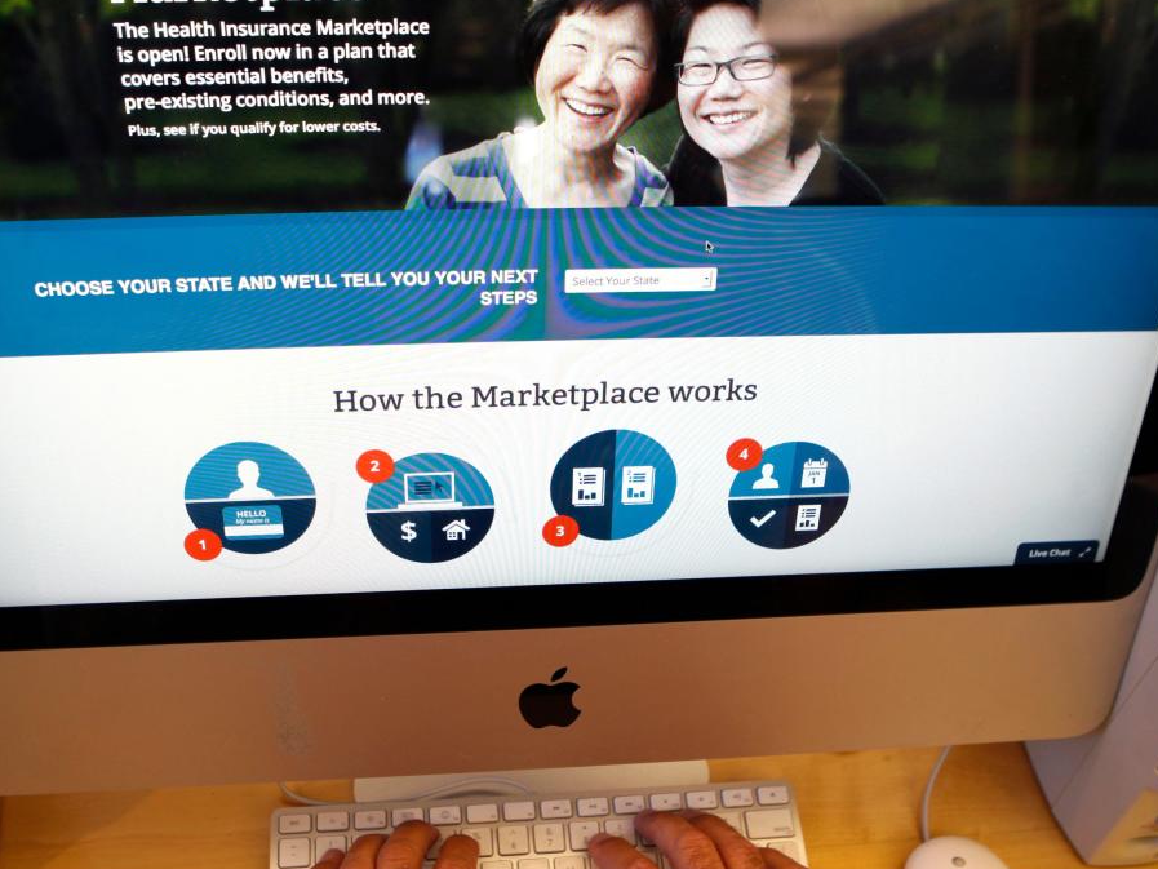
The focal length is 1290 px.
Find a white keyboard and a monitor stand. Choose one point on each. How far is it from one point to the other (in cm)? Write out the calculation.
White keyboard: at (522, 868), depth ≈ 66.5 cm
Monitor stand: at (535, 780), depth ≈ 72.6 cm
Difference in the image plane ≈ 3.3 cm
Depth difference = 72.6 − 66.5 = 6.1 cm
Straight-line distance = √(difference in the image plane² + depth difference²) = √(3.3² + 6.1²) = 6.9 cm
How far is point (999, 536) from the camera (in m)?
0.622
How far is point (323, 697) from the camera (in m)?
0.639
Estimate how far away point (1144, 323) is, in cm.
57.5
